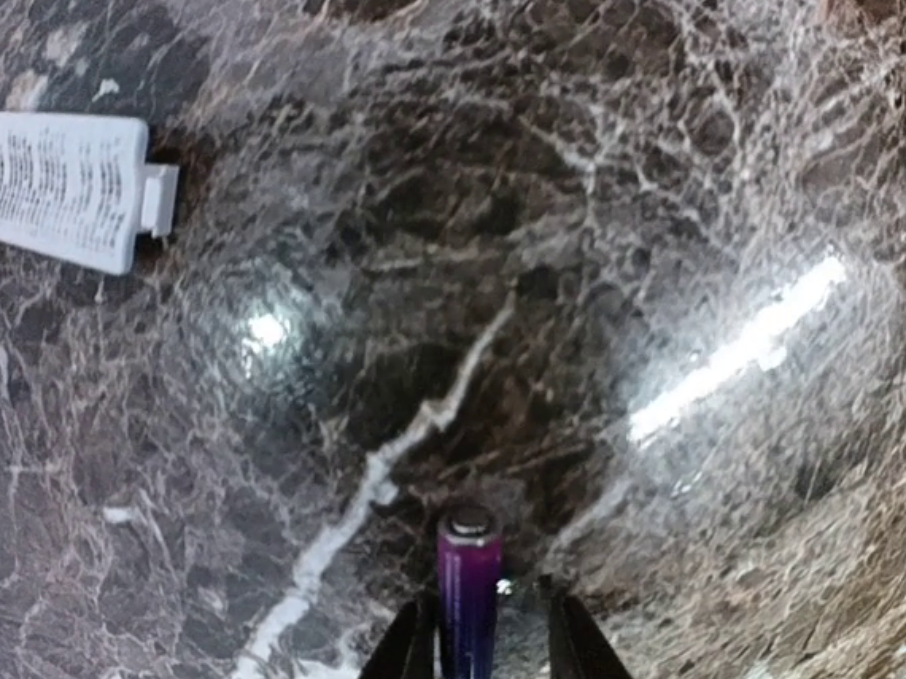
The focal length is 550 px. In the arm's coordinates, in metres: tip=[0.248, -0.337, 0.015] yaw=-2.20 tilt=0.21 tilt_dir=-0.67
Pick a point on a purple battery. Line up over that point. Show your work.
Purple battery: pixel (469, 546)
Going straight down, the gripper lands at: (492, 622)
Offset right in the picture ≈ -0.003 m
Offset up in the picture ≈ 0.023 m
Picture right, in the arm's axes = (cos(yaw), sin(yaw)) = (cos(-2.20), sin(-2.20)) = (-0.589, -0.808)
Picture up, in the arm's axes = (-sin(yaw), cos(yaw)) = (0.808, -0.589)
Move = offset right × picture right + offset up × picture up = -0.003 × (-0.589, -0.808) + 0.023 × (0.808, -0.589) = (0.020, -0.011) m
Goal = tip + move = (0.248, -0.337) + (0.020, -0.011) = (0.268, -0.348) m
Length of the move = √(0.020² + (-0.011)²) = 0.023 m
Lined up to begin with (within 0.02 m)? 0.023 ≥ 0.02, so no
